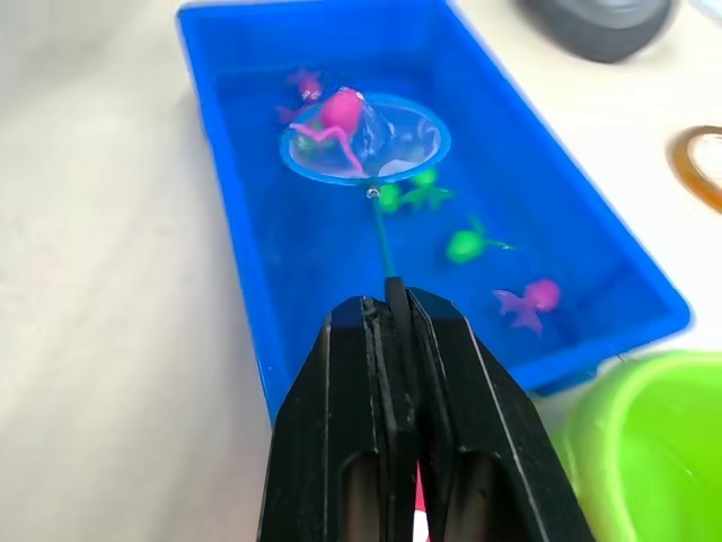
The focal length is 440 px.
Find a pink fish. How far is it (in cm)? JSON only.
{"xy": [543, 294], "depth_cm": 24.2}
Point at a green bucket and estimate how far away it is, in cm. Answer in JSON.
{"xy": [640, 440], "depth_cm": 20.4}
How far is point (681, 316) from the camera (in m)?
0.193
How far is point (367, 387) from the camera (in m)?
0.062
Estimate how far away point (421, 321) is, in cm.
7.5
